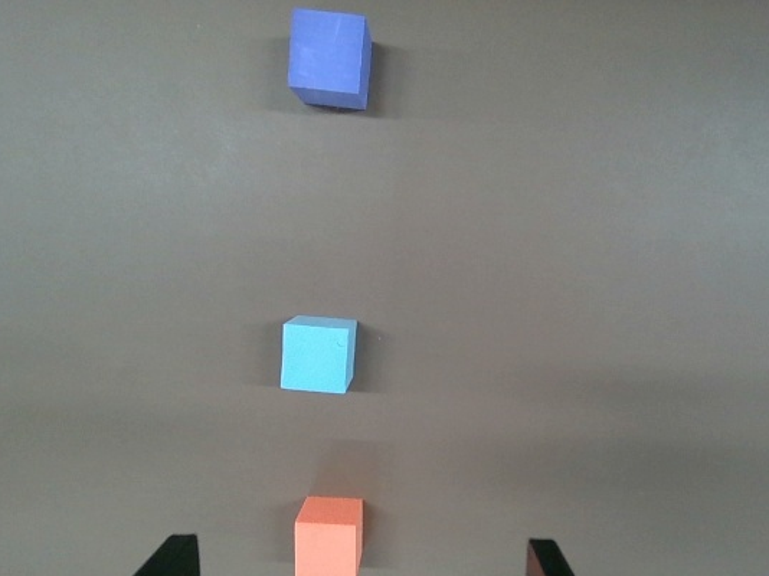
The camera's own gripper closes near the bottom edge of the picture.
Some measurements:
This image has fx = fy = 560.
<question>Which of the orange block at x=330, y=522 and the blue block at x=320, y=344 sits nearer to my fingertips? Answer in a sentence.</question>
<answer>Of the blue block at x=320, y=344 and the orange block at x=330, y=522, the fingertips are closer to the blue block.</answer>
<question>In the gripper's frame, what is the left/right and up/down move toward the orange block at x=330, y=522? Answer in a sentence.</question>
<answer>Aligning the claw with the orange block at x=330, y=522 in the gripper frame takes 0.059 m left and 0.155 m down.</answer>
